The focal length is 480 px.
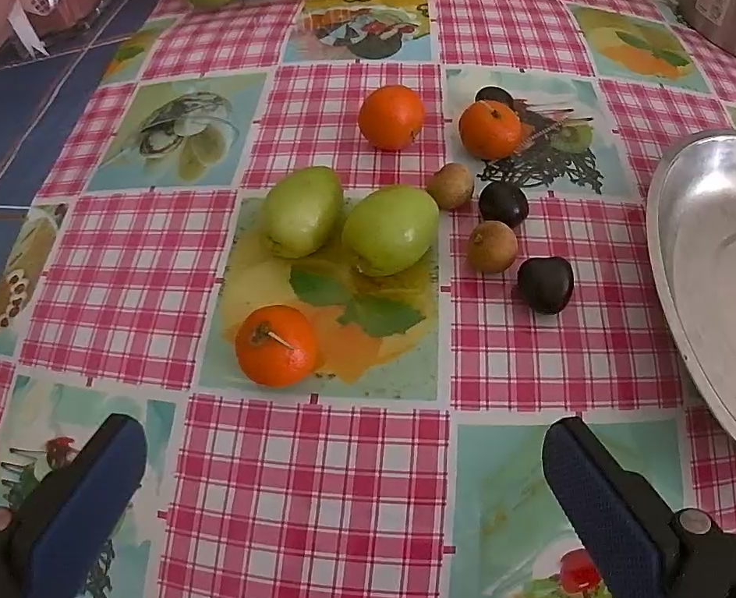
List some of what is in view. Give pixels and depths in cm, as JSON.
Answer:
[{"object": "empty steel plate", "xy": [714, 275], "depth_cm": 22.9}]

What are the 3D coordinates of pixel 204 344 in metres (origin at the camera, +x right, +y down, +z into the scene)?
(-0.082, 0.023, 0.231)

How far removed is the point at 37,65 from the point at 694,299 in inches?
24.94

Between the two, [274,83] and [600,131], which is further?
[274,83]

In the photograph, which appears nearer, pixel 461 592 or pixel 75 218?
pixel 461 592

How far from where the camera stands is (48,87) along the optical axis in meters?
0.36

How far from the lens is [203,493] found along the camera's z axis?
0.641 feet

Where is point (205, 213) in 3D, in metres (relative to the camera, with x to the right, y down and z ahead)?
(-0.096, -0.051, 0.270)

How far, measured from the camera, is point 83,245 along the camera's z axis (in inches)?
10.46

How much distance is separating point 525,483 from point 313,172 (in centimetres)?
18.2

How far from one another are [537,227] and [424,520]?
0.16 m

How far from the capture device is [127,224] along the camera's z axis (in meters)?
0.27

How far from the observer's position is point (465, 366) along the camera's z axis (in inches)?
8.60

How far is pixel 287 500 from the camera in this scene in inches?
7.60

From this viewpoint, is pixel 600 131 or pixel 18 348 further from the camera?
pixel 600 131

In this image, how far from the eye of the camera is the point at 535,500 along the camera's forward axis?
0.19 metres

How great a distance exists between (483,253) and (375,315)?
0.198ft

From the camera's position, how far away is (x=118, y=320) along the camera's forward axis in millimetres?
239
